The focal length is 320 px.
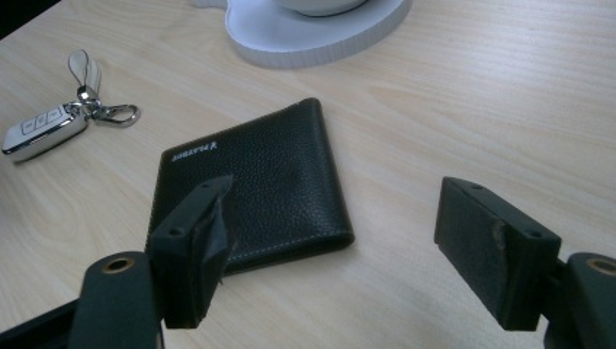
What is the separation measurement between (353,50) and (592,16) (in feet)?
0.517

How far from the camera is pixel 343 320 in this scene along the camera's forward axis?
0.144 m

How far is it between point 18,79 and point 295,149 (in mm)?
373

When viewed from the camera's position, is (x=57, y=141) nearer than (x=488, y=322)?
No

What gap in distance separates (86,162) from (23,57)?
25.4cm

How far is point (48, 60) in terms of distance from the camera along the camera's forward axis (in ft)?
1.188

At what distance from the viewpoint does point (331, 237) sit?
0.150 meters

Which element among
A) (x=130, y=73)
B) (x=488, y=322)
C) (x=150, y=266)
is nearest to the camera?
(x=150, y=266)

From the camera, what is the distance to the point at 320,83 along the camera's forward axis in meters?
0.235

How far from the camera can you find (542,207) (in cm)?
15.0

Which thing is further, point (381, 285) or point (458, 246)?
point (381, 285)

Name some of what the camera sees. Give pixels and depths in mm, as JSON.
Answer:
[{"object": "flat square leather wallet", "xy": [254, 185], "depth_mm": 179}, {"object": "oblong car key fob", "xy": [39, 131], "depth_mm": 258}]

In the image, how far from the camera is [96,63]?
333 mm

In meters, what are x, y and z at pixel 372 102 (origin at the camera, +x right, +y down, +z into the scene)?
(0.044, -0.048, 0.212)

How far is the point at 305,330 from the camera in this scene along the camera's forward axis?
0.145 m

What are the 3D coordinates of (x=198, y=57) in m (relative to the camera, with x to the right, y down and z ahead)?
(-0.102, -0.109, 0.294)

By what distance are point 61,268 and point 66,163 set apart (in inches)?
3.79

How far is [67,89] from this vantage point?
31.6 cm
